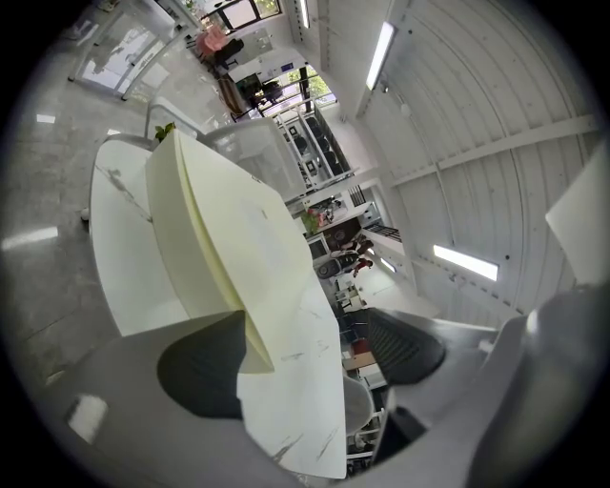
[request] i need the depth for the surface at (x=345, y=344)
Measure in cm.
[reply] 281.8 centimetres
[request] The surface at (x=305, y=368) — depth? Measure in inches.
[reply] 10.3 inches
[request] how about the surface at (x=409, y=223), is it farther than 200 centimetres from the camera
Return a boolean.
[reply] true
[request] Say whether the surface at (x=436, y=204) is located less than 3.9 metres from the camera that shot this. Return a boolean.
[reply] true
